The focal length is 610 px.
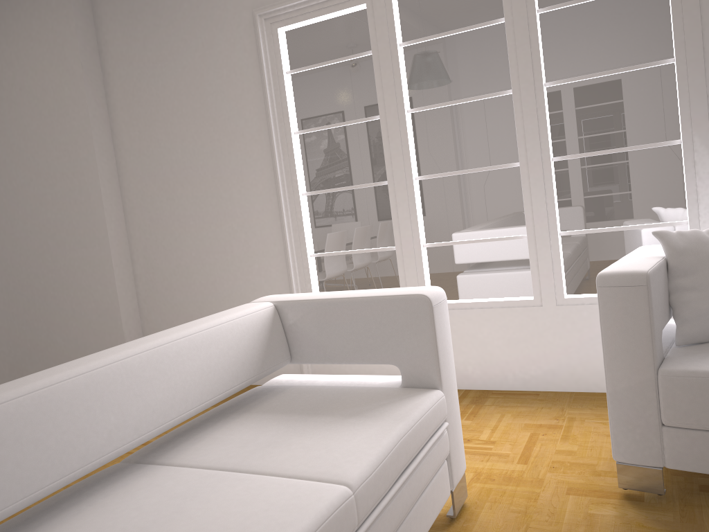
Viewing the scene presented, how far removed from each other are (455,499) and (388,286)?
1800mm

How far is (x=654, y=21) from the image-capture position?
3080 millimetres

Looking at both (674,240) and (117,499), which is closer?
(117,499)

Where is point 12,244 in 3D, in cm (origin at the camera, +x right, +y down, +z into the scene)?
(-282, -7, 508)

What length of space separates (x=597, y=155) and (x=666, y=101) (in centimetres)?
41

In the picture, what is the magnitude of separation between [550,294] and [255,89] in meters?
2.29

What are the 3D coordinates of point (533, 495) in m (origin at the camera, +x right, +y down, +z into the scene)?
(0.69, 0.93, 2.36)

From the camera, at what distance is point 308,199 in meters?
4.07

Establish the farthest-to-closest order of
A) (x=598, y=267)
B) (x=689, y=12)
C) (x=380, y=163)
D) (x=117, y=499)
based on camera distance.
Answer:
(x=380, y=163) > (x=598, y=267) > (x=689, y=12) > (x=117, y=499)

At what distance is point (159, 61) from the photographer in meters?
4.40

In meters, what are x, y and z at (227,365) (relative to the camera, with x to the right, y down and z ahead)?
(-0.43, 0.38, 2.09)

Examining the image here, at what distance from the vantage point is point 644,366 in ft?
7.09

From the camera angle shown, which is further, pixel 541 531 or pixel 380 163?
pixel 380 163

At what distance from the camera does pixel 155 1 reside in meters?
4.35

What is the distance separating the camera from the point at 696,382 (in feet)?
6.76

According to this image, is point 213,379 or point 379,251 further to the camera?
point 379,251

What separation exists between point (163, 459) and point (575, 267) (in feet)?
8.01

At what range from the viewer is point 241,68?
13.5 feet

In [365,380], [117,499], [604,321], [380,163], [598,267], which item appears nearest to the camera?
[117,499]

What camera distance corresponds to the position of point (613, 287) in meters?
2.19

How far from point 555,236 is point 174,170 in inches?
106

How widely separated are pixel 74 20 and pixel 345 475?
4.20 metres

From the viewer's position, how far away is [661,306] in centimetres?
227
